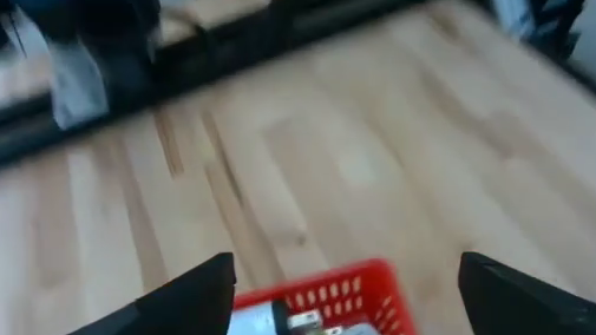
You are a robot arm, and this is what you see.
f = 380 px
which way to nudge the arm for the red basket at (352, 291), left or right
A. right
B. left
A.
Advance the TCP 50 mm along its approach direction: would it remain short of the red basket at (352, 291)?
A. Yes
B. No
A.
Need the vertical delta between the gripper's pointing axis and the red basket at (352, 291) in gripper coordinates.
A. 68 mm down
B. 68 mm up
A.
